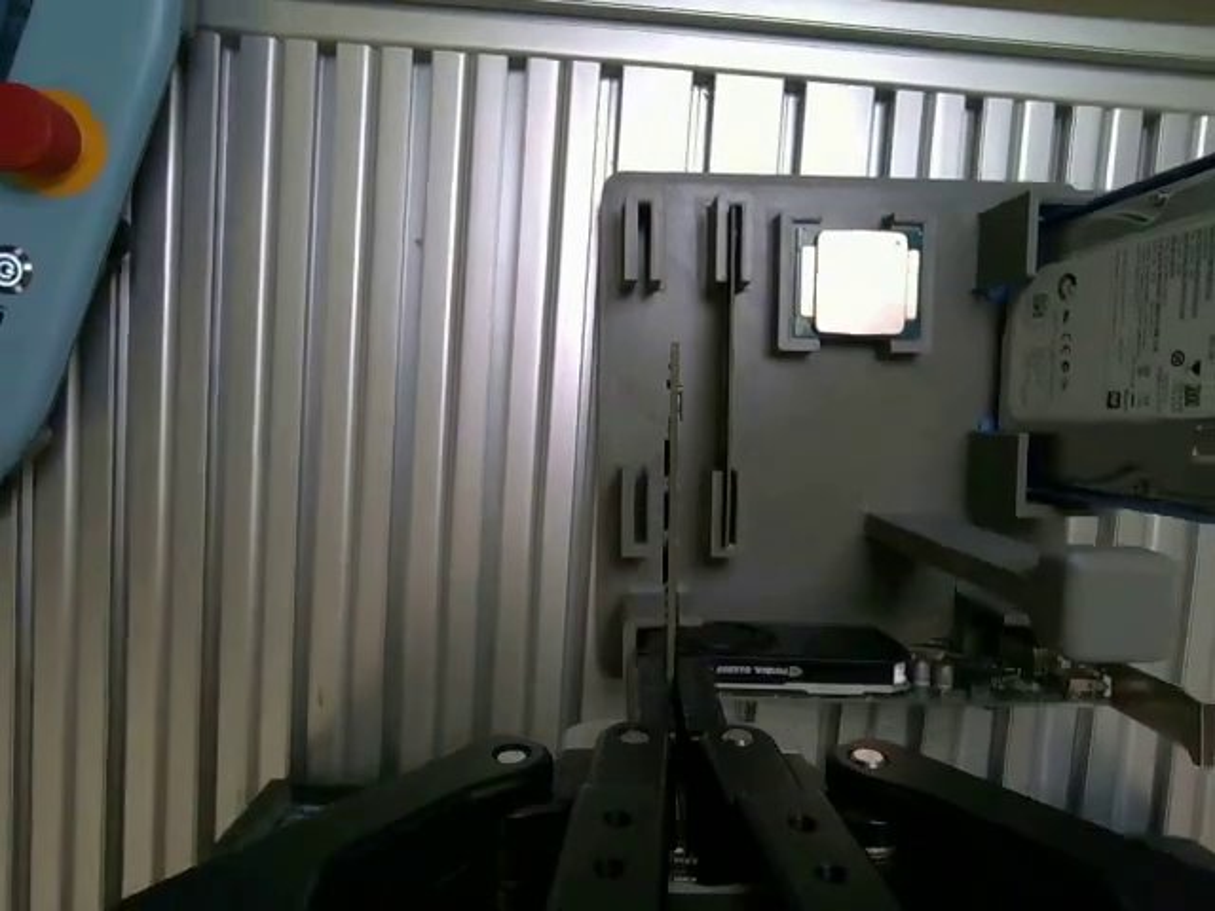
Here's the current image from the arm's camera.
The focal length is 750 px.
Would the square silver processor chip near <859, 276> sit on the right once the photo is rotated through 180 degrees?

no

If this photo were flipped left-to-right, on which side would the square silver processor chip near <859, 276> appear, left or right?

left

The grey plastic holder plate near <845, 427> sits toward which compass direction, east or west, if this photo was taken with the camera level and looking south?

west

